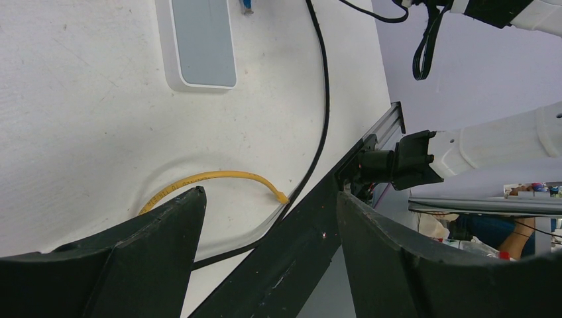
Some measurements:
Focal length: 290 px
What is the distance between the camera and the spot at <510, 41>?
58.8 centimetres
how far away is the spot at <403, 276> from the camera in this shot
6.8 centimetres
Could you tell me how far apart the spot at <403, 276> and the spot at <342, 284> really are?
48.2 centimetres
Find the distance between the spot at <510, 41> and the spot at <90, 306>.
79.3 centimetres
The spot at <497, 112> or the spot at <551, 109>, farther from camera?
the spot at <497, 112>
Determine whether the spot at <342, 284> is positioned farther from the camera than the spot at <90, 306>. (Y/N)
Y
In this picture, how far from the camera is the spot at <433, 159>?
44.5 centimetres
